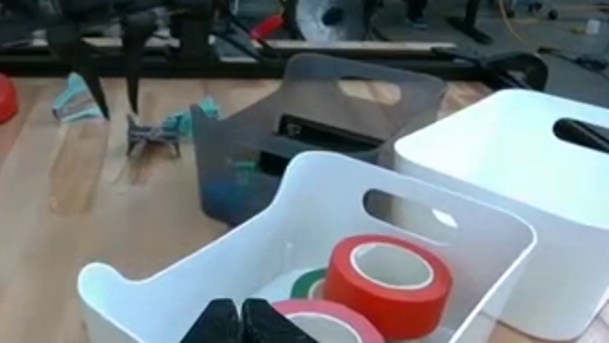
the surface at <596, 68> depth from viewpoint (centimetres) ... 390.3
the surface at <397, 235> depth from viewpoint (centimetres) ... 36.4
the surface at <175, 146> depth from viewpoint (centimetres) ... 55.3
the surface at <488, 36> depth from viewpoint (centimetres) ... 430.8
